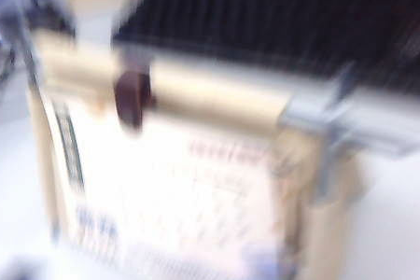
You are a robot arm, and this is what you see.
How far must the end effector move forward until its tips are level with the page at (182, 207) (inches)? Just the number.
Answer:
4.1
